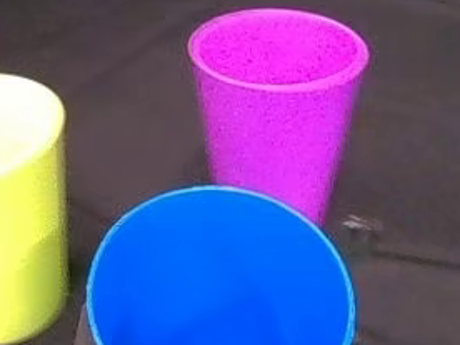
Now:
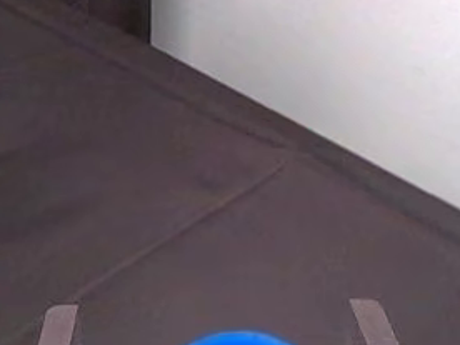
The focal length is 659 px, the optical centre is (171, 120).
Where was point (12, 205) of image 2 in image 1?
[0, 35]
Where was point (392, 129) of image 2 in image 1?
out of view
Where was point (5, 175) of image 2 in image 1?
out of view
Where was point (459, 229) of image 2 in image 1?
out of view
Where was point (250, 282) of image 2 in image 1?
hidden
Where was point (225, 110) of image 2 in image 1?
out of view
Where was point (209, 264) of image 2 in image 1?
hidden
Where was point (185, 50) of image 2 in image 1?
out of view
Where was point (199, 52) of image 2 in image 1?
out of view
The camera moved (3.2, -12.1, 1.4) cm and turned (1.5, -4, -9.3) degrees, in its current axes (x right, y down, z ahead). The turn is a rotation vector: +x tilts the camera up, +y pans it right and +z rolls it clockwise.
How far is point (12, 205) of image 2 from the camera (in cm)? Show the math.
Same point in image 1: (0, 35)
Lens distortion: small
Without the rotation = (0, 35) rotated by (-1.5, 4, 9.3) degrees = (63, 31)
Shift in y = 31 - 205 = -174 px
Pixels from centre = 31 - 120 = -89 px
Depth = (focal length · move down - pixels from centre · move ahead) / shift = (659 · (-12.1) - (-89) · 1.4) / (-174) = (-7973.9 - (-124.6)) / (-174) = -7849.3 / (-174) = 45.1 cm
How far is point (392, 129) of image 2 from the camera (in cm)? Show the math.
Same point in image 1: out of view, so can't triangulate
Depth ≈ 79.6 cm
